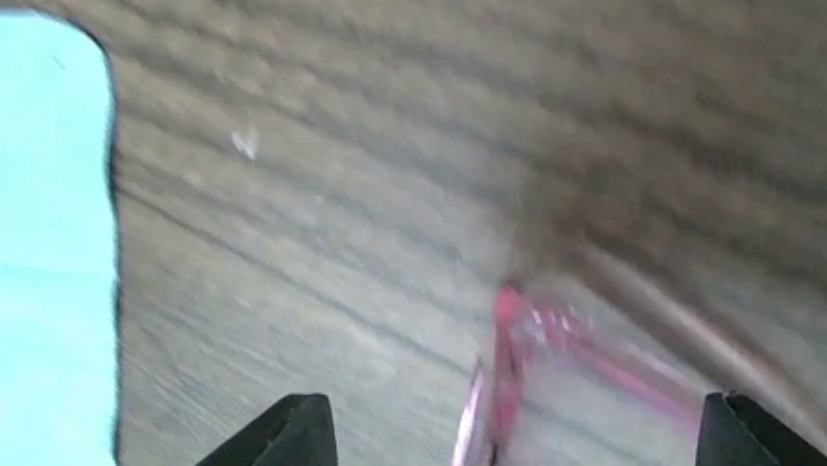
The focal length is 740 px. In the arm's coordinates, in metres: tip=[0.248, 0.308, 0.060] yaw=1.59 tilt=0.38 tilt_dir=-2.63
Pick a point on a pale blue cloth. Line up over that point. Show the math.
Pale blue cloth: pixel (12, 357)
Going straight down, the gripper lands at: (559, 330)
Gap right in the picture ≈ -0.123 m
Gap up in the picture ≈ -0.015 m
Picture right, in the arm's axes = (cos(yaw), sin(yaw)) = (cos(1.59), sin(1.59)) = (-0.019, 1.000)
Picture up, in the arm's axes = (-sin(yaw), cos(yaw)) = (-1.000, -0.019)
Move = gap right × picture right + gap up × picture up = -0.123 × (-0.019, 1.000) + (-0.015) × (-1.000, -0.019) = (0.017, -0.123) m
Goal = tip + move = (0.248, 0.308) + (0.017, -0.123) = (0.265, 0.185) m
Length of the move = √(0.017² + (-0.123)²) = 0.124 m
Lined up before moving (within 0.02 m)? 0.124 ≥ 0.02, so no
